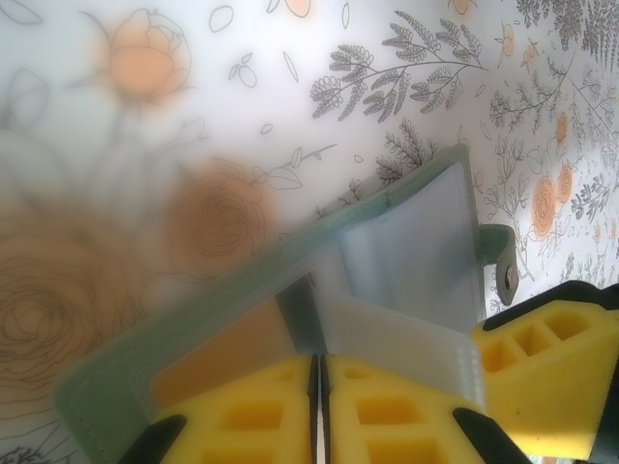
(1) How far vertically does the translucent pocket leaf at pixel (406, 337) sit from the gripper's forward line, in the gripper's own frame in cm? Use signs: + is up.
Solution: 1.1
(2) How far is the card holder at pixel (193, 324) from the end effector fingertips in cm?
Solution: 3.3
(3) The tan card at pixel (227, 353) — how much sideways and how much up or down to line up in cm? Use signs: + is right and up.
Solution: [-2.2, 0.7]
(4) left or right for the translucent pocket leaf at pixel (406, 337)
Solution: right
